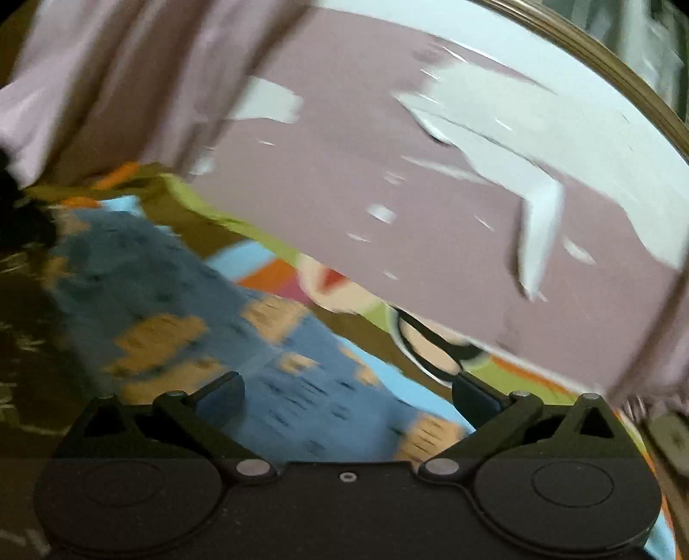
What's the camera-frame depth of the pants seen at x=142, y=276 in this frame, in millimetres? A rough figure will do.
245 millimeters
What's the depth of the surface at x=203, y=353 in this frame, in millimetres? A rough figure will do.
216 millimeters
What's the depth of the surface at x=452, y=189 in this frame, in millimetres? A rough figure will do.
455 millimeters
